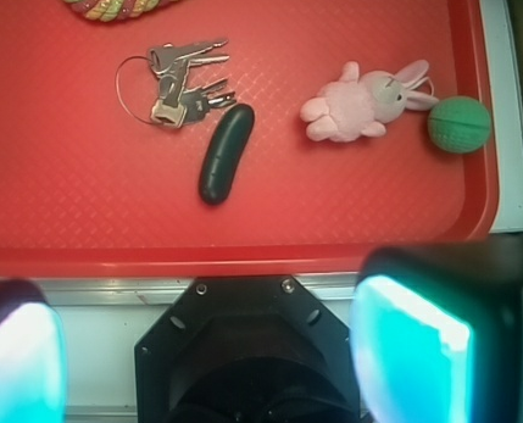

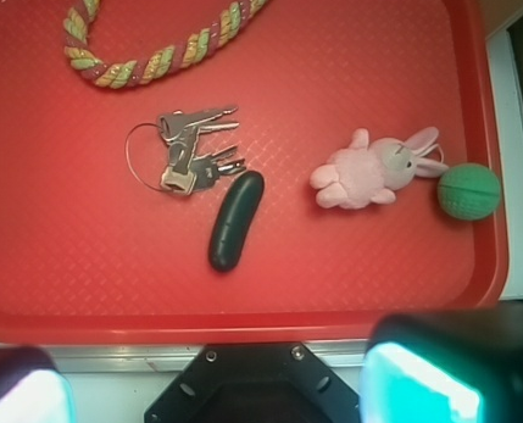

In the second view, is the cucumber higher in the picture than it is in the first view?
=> No
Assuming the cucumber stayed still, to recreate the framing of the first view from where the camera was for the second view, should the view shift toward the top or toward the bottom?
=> Toward the bottom
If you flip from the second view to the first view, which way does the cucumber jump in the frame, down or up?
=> Up
